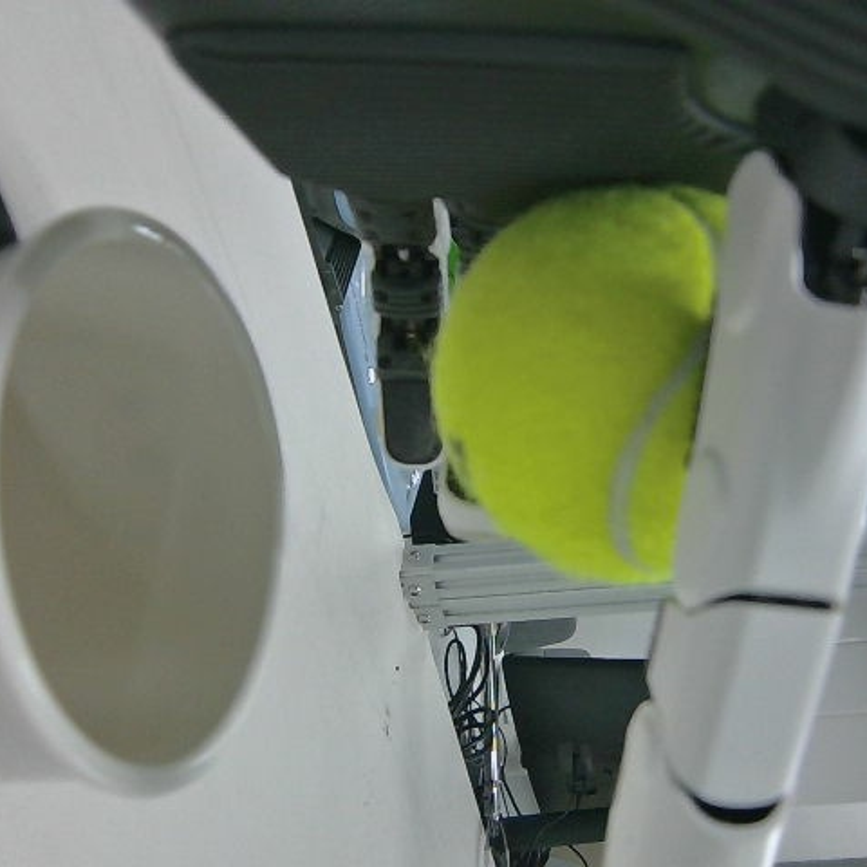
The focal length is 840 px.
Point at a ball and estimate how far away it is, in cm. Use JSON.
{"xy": [580, 389], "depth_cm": 9.9}
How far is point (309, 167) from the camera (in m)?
0.09
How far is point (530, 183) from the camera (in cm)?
9.7
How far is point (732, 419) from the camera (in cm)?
8.1
